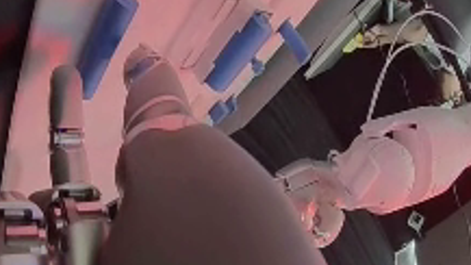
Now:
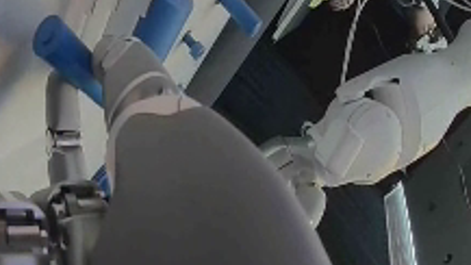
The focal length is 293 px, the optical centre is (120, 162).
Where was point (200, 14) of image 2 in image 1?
[269, 40]
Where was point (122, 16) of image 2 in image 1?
[225, 27]
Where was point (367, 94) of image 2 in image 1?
[388, 134]
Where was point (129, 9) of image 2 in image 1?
[231, 24]
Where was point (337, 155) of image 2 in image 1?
[356, 180]
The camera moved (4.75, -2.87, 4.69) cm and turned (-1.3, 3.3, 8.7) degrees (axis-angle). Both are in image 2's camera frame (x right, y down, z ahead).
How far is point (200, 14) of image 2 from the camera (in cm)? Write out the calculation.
Match in image 1: (269, 40)
Lens distortion: too large to triangulate
Depth by eye ≈ 22.9 cm
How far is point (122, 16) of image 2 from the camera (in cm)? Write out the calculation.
Match in image 1: (225, 27)
Lens distortion: too large to triangulate
Depth by eye ≈ 13.7 cm
